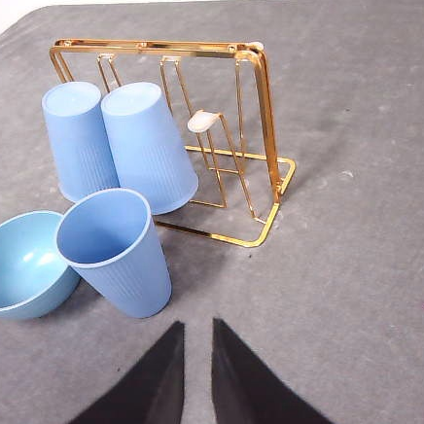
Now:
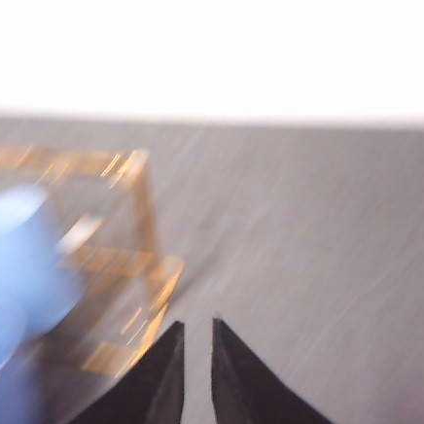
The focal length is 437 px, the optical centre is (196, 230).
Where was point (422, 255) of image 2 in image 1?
out of view
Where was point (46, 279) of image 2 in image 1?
[167, 168]
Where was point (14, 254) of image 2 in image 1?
[139, 143]
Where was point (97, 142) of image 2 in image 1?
[211, 25]
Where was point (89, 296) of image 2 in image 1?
[205, 187]
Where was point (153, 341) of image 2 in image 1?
[266, 233]
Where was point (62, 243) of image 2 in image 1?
[184, 133]
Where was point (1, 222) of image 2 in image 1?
[126, 111]
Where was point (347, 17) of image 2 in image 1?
out of view
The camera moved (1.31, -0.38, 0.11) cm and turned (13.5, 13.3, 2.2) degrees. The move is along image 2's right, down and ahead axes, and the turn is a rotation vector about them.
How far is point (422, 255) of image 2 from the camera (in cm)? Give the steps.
Match in image 1: out of view, so can't triangulate
Depth ≈ 48.8 cm
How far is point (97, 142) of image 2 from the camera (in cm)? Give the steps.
Match in image 1: (211, 25)
Lens distortion: small
Corrected for the turn = (211, 25) rotated by (-13.5, -13.3, -2.2) degrees = (105, 139)
Parallax in x = 105 - 97 = 8 px, too small to triangulate
Depth ≈ 78.3 cm
